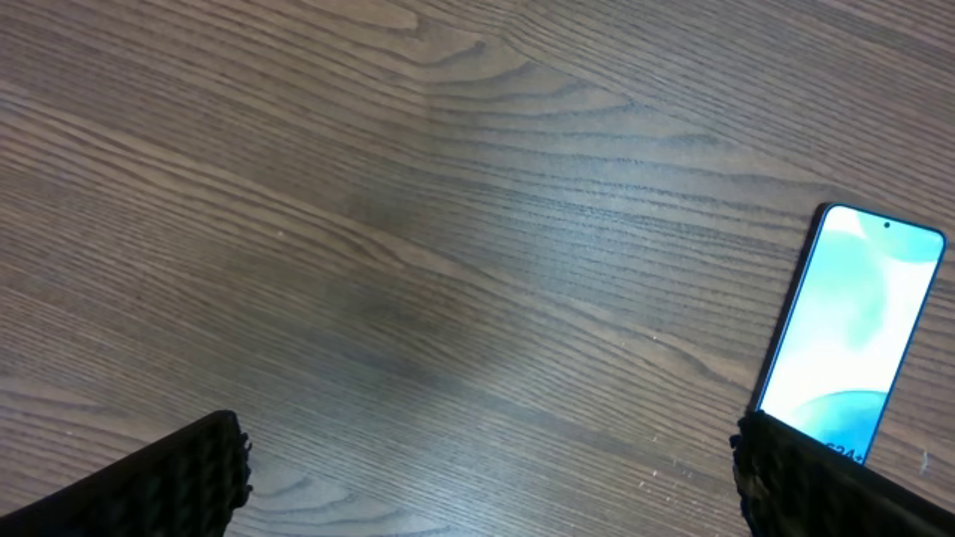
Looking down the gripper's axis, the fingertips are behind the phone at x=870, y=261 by 19 cm.
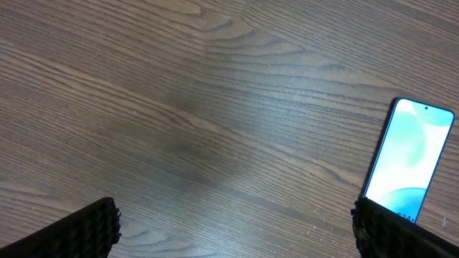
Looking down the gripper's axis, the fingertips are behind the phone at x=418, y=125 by 19 cm.
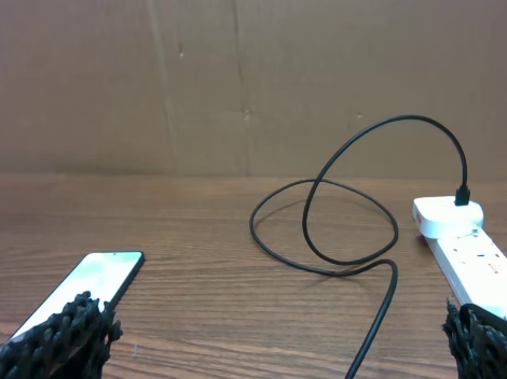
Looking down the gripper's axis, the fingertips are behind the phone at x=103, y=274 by 25 cm.
